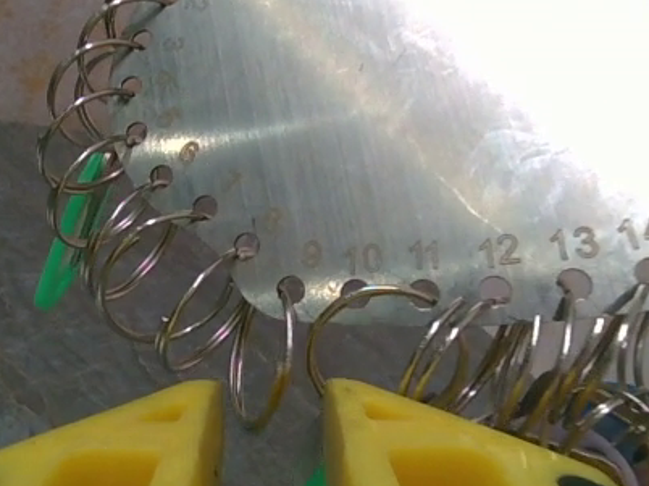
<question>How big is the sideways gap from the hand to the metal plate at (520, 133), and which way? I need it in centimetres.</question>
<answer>right 3.5 cm</answer>
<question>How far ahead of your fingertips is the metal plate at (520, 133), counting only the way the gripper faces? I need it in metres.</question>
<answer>0.015 m</answer>
